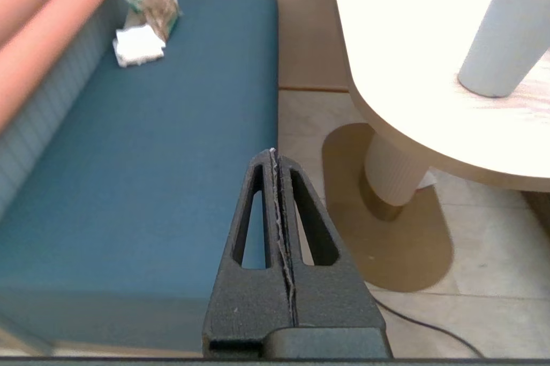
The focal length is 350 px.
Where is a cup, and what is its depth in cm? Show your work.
Position in the image: (507, 39)
Opposite edges: (489, 6), (545, 52)
Apparent size = √((545 - 489)² + (52 - 6)²) = 72 px
True size ≈ 7.3 cm
Depth = focal length × true size / apparent size = 350 × 7.3 / 72 = 35.5 cm
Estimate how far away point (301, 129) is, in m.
1.613
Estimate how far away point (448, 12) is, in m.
0.559
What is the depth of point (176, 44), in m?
1.128
